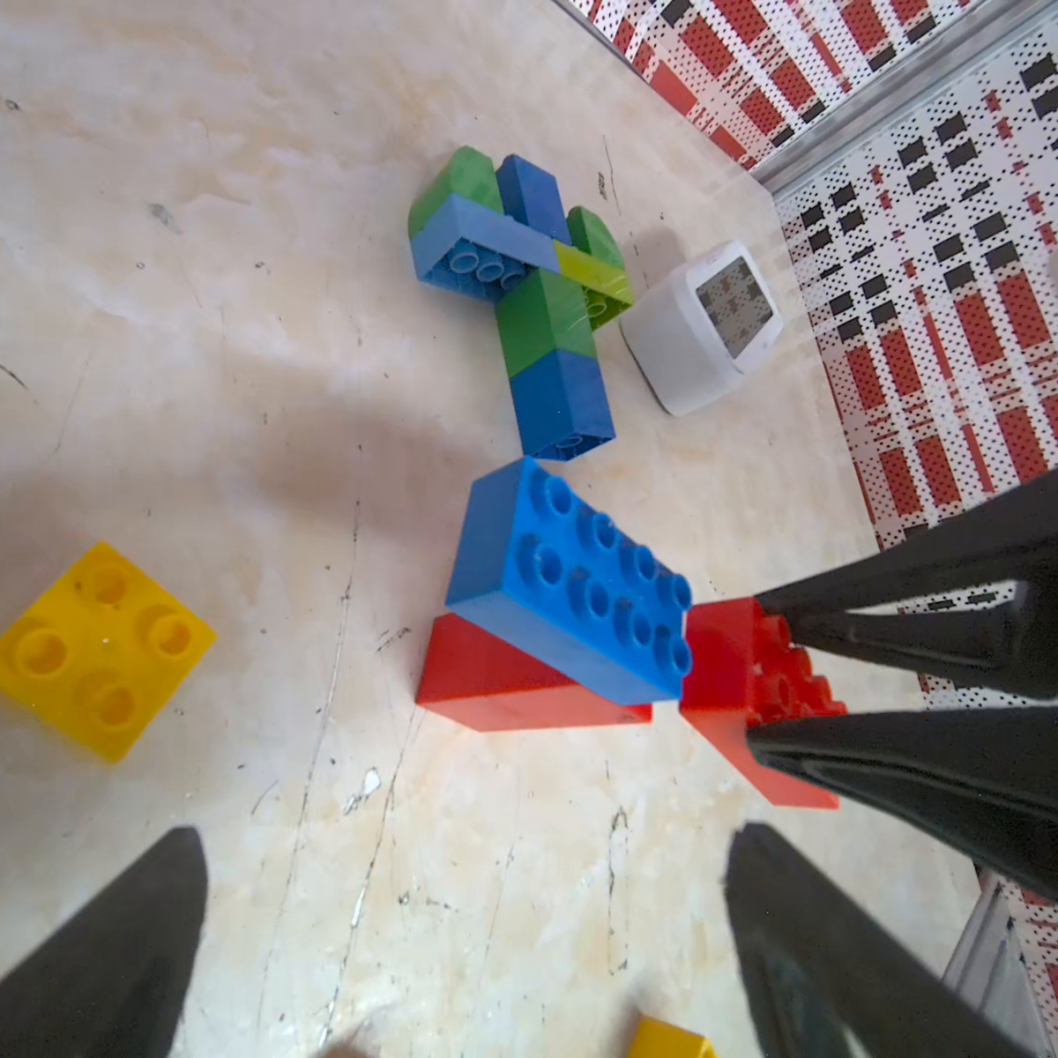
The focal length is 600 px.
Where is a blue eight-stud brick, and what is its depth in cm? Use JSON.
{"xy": [572, 587], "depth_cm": 13.2}
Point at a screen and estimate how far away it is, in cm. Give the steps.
Position in the image: (738, 308)
Edges: (718, 272), (753, 336)
Apparent size = √((753 - 718)² + (336 - 272)²) = 73 px
True size ≈ 4.5 cm
Distance = focal length × true size / apparent size = 600 × 4.5 / 73 = 37.0 cm
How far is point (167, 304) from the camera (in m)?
0.191
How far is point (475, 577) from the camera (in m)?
0.126
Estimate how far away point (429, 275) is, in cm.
27.0
